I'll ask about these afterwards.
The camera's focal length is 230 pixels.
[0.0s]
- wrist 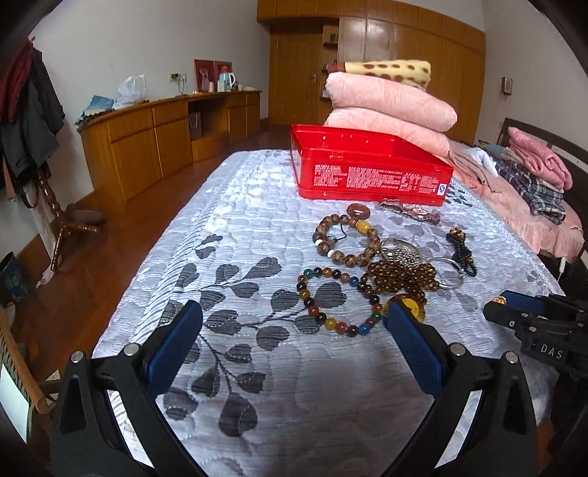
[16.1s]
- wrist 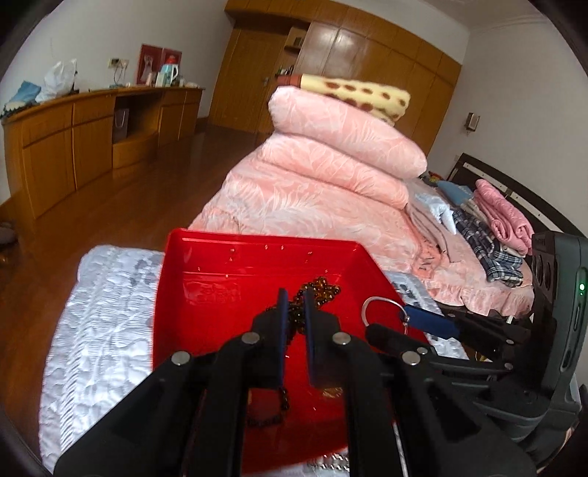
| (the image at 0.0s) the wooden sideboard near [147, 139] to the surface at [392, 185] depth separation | 0.903 m |
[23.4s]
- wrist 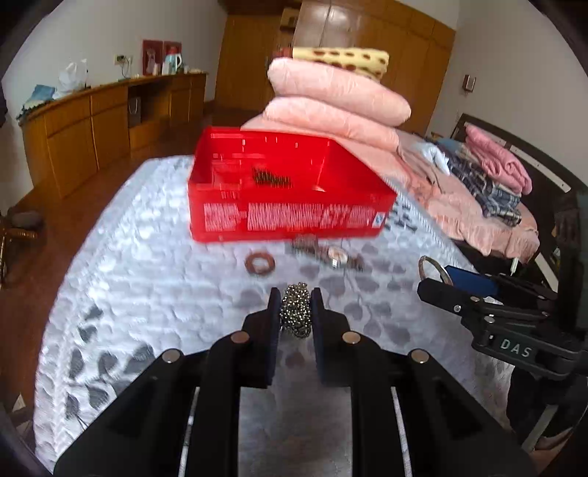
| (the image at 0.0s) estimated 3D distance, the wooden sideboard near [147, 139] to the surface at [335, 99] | 1.242 m |
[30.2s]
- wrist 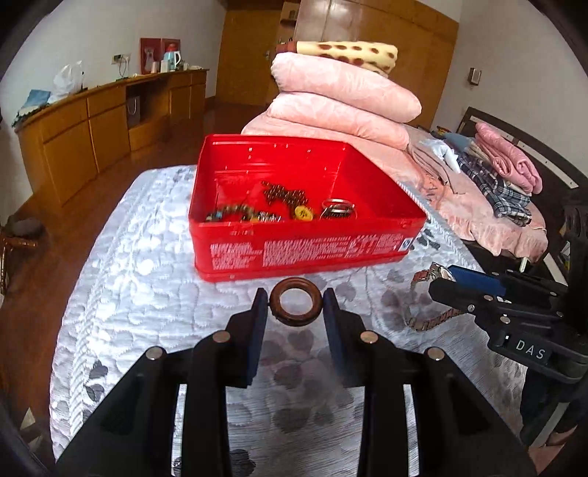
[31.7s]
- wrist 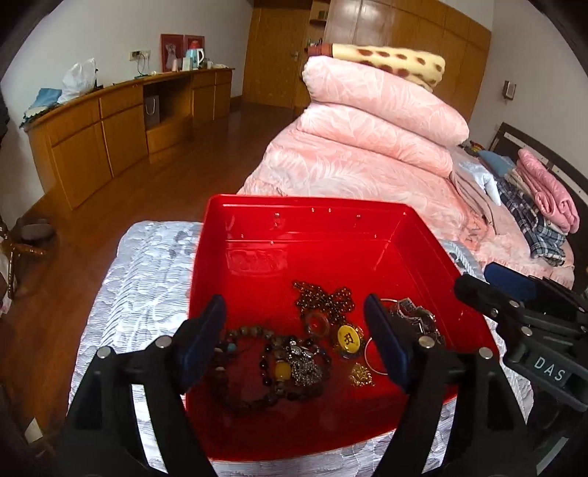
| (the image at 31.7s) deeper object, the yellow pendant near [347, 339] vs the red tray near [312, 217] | The red tray |
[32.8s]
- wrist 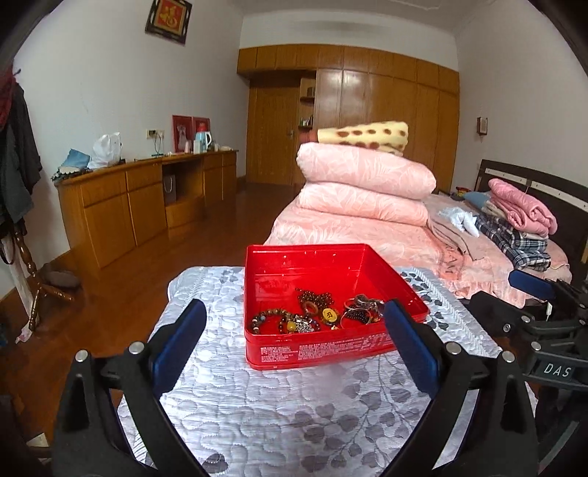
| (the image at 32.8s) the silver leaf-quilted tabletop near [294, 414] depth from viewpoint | 0.195 m |
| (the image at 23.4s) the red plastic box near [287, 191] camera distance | 0.216 m |
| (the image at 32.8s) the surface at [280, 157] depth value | 3.908 m |
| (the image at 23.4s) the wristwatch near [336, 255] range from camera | 0.251 m |
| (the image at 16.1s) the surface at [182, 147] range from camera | 2.002 m |
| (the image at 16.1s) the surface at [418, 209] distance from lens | 0.876 m |
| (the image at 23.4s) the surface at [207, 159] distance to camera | 0.354 m |
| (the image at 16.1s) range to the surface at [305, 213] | 0.670 m |
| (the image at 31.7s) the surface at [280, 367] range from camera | 0.159 m |
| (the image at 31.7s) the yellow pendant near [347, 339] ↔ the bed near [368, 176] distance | 0.551 m |
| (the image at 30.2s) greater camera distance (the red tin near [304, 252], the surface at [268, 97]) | The surface at [268, 97] |
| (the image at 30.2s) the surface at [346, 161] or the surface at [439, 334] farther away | The surface at [346, 161] |
